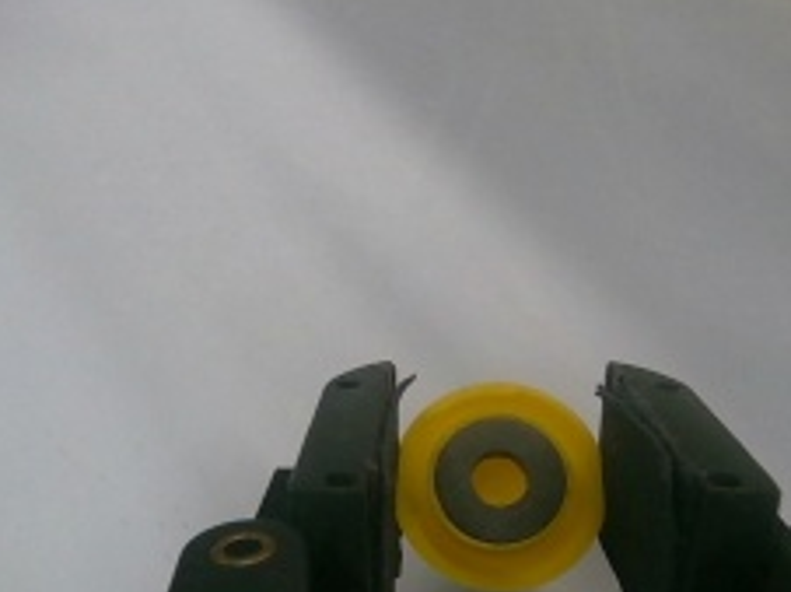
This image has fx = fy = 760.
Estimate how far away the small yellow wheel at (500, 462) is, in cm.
8.8
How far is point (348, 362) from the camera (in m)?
0.148
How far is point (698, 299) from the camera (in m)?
0.158
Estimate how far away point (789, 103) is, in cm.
18.9
